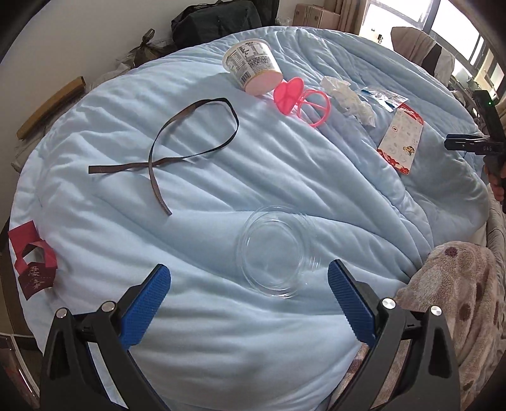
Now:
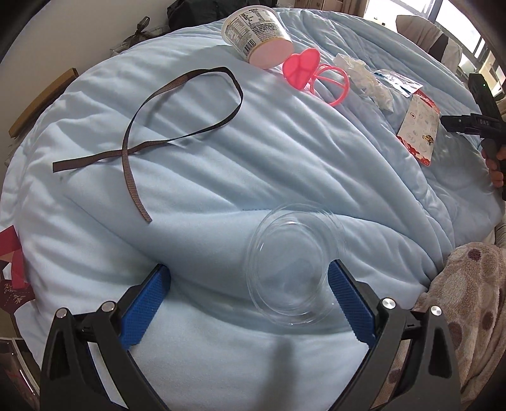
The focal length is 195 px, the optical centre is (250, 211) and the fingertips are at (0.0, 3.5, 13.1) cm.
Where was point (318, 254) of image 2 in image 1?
[295, 245]
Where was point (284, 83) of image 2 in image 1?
[273, 109]
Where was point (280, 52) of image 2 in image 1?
[271, 82]
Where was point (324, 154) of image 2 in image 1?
[303, 168]
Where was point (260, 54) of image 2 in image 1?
[254, 84]
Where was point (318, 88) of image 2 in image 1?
[305, 109]
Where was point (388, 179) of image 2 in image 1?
[360, 188]
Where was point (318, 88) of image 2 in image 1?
[306, 109]
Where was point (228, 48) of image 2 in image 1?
[228, 76]
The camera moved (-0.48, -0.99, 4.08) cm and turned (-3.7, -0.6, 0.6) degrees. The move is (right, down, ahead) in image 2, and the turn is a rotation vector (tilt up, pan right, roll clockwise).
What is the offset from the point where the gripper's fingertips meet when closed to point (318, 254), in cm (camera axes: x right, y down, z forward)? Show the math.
Match in image 1: (295, 245)
Lens distortion: too large to triangulate
Depth ~ 11.6 cm
Right of the camera ~ 4.3 cm
Down from the camera ~ 2.7 cm
From the fingertips = (right, down, depth) - fingertips = (4.3, 2.7, 11.6) - (0.0, 3.5, 13.1) = (4.3, -0.8, -1.5) cm
Would the fingertips close on that exact spot? maybe
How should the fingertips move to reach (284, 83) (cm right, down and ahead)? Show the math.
Match in image 1: (273, 109)
Lens distortion: too large to triangulate
Depth ~ 15.2 cm
Right of the camera ~ 3.2 cm
Down from the camera ~ -12.1 cm
From the fingertips = (right, down, depth) - fingertips = (3.2, -12.1, 15.2) - (0.0, 3.5, 13.1) = (3.2, -15.6, 2.1) cm
Would the fingertips close on that exact spot? no
